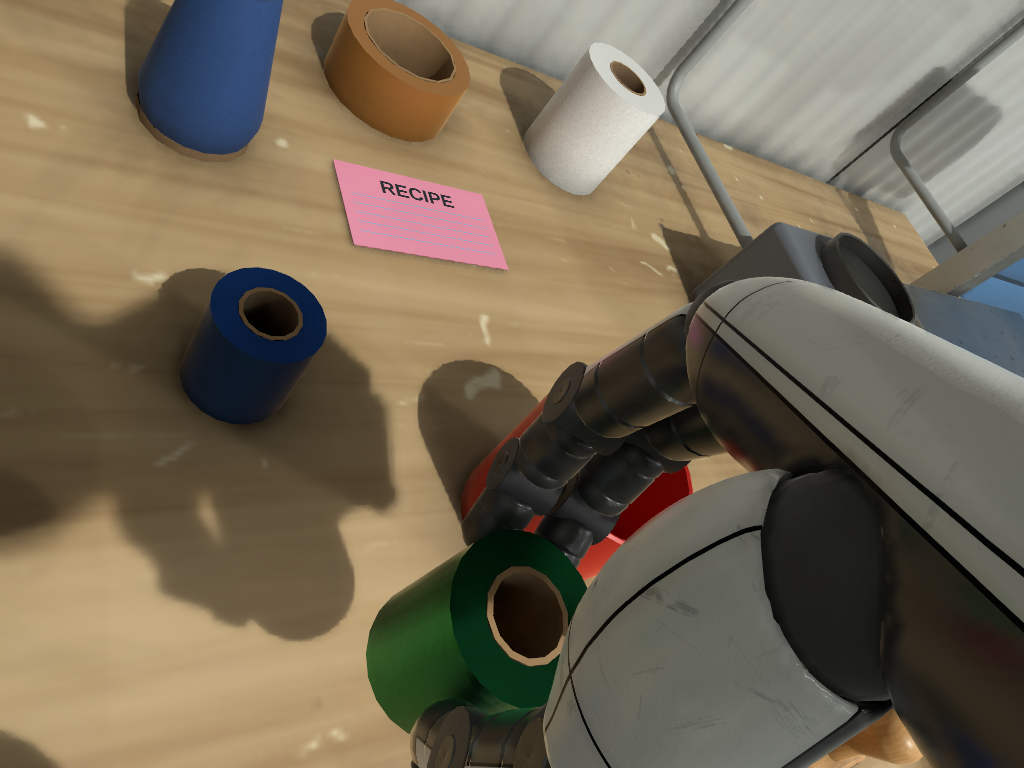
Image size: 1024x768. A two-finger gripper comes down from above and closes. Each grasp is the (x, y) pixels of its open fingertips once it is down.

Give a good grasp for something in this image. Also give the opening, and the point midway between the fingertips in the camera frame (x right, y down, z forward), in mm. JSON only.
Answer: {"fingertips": [[176, 311], [321, 383]], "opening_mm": 75, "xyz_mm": [-128, -17, 353]}

